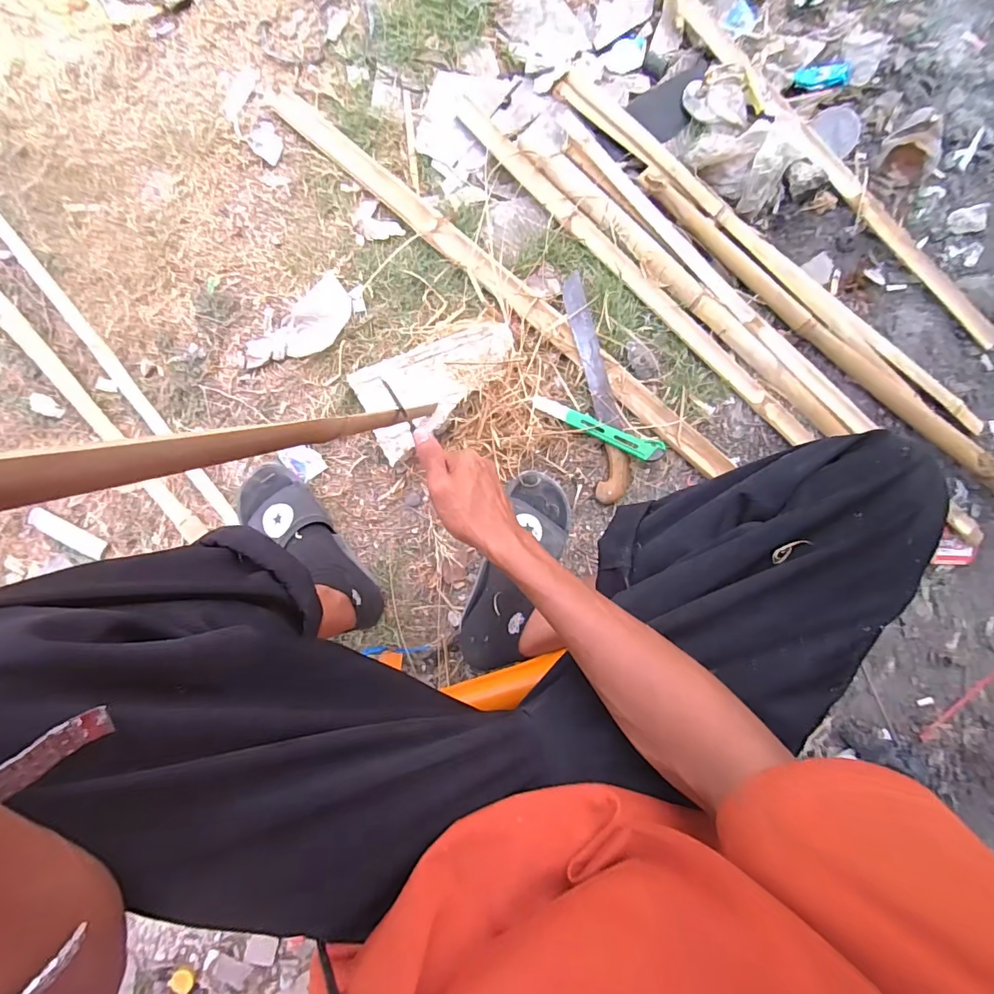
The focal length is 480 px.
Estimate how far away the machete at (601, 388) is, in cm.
66.8
